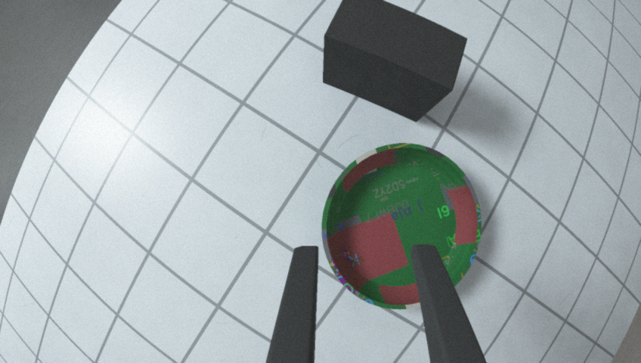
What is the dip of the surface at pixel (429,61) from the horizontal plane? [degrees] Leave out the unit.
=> 0
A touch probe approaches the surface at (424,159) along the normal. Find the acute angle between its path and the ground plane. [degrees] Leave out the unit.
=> 28
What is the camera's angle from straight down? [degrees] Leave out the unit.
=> 4
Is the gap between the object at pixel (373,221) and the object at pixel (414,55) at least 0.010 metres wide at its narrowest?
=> Yep.
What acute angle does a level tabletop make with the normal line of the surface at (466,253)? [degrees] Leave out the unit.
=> 16
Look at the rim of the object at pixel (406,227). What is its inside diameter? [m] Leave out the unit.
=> 0.085
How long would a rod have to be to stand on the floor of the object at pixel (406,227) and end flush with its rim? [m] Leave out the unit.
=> 0.015
